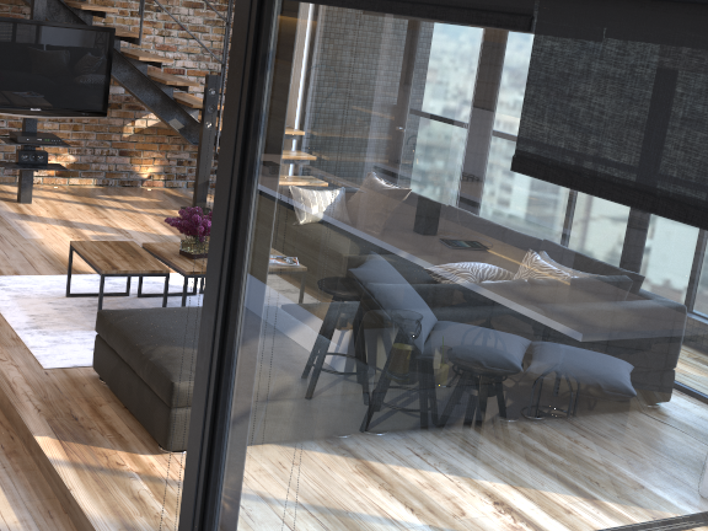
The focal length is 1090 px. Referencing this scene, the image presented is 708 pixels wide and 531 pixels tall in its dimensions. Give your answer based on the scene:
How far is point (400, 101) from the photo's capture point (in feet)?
8.11

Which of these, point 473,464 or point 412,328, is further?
point 412,328

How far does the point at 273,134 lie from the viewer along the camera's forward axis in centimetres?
299

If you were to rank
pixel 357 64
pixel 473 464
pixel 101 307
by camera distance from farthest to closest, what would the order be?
pixel 101 307, pixel 357 64, pixel 473 464

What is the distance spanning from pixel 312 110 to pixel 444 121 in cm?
57

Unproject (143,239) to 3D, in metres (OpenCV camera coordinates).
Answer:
(-1.61, -0.20, 8.24)

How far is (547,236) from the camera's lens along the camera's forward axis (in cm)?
207

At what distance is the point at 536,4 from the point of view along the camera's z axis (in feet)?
6.82

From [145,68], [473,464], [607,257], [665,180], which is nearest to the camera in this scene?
[665,180]

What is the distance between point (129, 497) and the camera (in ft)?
13.7

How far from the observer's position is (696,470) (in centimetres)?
179

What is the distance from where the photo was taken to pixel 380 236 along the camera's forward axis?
2.55m

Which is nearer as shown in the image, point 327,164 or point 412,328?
point 412,328

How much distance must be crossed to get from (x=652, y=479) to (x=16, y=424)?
3565mm

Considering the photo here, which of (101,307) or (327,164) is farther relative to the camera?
(101,307)

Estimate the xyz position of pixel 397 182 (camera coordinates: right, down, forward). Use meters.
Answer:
(0.10, -0.19, 2.48)

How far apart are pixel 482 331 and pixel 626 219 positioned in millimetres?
447

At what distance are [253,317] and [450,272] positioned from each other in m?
0.93

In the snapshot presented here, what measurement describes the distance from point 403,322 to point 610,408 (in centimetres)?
64

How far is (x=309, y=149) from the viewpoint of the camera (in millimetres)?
2823

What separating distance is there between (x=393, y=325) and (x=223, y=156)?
3.07 ft

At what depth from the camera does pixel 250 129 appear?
3.07 m

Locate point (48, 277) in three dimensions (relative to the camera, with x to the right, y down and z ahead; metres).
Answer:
(-1.95, 0.08, 6.87)
